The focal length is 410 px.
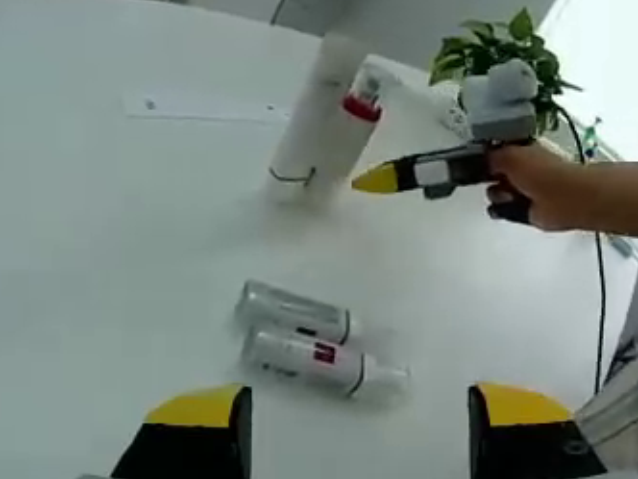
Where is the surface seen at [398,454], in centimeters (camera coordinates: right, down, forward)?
(5.3, 15.6, 25.9)

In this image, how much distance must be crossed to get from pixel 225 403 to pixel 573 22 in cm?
267.1

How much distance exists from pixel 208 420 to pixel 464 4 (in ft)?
9.439

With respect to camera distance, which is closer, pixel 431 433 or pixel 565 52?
pixel 431 433

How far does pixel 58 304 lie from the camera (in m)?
0.235

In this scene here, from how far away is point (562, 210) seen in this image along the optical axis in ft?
1.017

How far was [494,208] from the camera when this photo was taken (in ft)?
1.237

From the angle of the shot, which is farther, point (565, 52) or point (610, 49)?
point (565, 52)

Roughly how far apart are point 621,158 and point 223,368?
2.406 metres

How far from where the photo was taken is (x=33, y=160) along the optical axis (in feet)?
1.021

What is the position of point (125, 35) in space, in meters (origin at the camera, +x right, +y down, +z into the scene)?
(-0.355, -0.352, 0.602)

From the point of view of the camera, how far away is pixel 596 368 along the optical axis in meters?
0.431

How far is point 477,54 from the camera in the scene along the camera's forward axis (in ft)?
2.963

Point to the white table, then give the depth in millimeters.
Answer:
(10, 120), 330 millimeters

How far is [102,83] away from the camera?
0.457 metres

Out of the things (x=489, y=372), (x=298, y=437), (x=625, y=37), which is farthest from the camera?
(x=625, y=37)

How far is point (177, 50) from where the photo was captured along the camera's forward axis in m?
0.633

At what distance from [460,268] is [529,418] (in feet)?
1.377
